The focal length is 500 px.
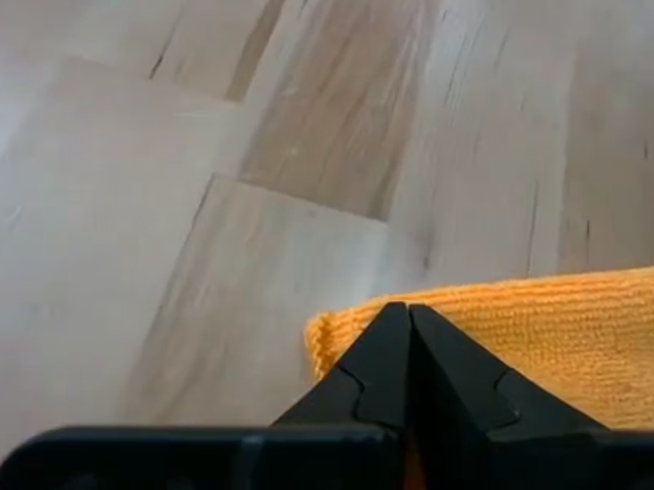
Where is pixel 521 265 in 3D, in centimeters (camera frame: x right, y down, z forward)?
(4.5, 0.5, 11.1)

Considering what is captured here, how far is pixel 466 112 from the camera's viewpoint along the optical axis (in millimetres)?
124

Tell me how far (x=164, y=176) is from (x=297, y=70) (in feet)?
0.138

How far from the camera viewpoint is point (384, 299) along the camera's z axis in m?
0.106

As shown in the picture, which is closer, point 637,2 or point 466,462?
point 466,462

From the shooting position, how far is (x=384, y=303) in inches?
4.15

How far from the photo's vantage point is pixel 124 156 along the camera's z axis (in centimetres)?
11.6

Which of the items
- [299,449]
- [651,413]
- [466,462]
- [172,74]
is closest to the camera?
[299,449]

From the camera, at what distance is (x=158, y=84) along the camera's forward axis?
0.123 m

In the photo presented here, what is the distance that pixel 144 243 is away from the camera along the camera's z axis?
109 mm

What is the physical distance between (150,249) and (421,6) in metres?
0.095

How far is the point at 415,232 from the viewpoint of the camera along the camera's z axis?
0.370 feet

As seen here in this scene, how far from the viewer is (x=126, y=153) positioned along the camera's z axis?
0.116 m

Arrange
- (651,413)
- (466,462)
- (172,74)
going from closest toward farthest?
(466,462) < (651,413) < (172,74)

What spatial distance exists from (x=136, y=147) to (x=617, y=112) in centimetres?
12.2

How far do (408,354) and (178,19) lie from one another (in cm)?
10.3

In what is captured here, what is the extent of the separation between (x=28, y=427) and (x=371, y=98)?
0.330 feet

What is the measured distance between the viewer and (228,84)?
0.405ft

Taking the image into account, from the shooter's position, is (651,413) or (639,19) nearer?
(651,413)

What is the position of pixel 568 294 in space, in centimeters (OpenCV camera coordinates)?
(5.2, 1.1, 10.4)

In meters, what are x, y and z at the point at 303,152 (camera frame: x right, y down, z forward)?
(-0.005, -0.022, 0.118)

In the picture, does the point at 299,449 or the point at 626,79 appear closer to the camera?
the point at 299,449
